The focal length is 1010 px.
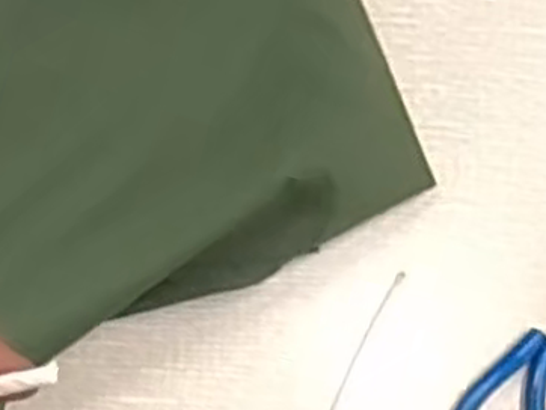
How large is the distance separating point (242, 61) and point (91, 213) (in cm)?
10.4

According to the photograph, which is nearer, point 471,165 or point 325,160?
point 325,160

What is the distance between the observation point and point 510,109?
55.3 cm

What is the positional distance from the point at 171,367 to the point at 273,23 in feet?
0.580

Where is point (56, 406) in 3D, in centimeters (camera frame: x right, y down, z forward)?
(-10.5, 9.8, 48.0)

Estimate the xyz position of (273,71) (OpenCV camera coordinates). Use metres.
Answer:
(0.000, -0.064, 0.496)

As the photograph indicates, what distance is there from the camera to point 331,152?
489 mm

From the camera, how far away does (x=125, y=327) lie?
496 millimetres

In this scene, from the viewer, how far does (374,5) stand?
0.563m

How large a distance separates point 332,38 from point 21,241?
0.181m

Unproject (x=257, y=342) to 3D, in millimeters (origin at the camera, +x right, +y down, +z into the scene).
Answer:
(-8, 69, 506)

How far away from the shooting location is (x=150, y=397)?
49.2cm

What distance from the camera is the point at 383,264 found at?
52.1 centimetres

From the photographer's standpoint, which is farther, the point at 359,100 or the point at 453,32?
the point at 453,32

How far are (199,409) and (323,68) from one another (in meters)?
0.177

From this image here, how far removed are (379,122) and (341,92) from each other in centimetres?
2.6

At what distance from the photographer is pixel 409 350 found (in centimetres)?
50.9

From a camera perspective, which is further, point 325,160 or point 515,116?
point 515,116

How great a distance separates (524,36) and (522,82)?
0.027 m

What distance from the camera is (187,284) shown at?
48.3 cm

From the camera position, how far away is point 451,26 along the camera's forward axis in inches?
22.24
